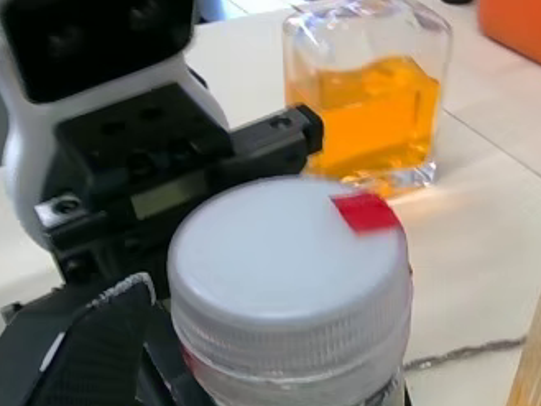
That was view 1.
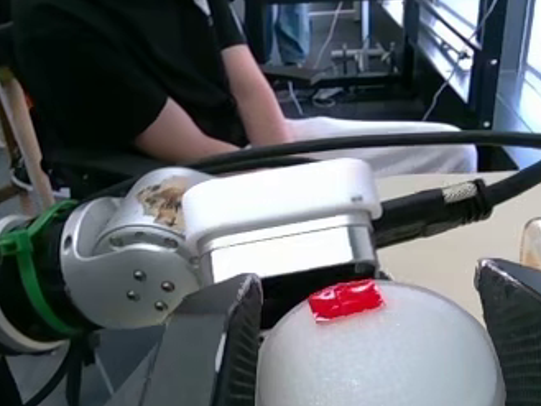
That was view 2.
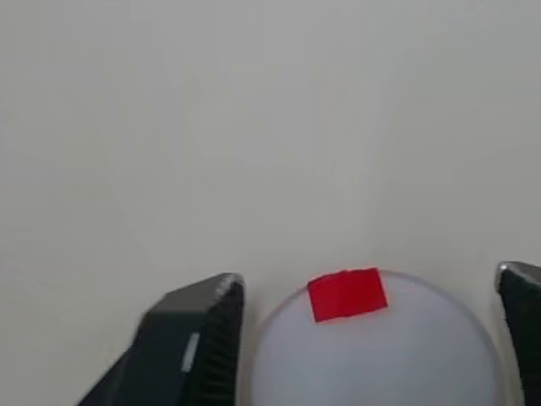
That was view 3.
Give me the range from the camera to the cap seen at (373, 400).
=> 88 mm.
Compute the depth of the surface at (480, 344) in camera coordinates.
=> 94 mm.
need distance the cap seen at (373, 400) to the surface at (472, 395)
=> 14 mm.
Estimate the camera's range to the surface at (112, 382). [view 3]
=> 71 mm.
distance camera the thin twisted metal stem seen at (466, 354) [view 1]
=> 326 mm.
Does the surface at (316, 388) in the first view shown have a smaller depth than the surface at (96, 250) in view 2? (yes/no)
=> Yes.
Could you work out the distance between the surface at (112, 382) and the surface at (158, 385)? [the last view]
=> 7 mm.
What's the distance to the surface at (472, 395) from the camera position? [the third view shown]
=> 88 mm.
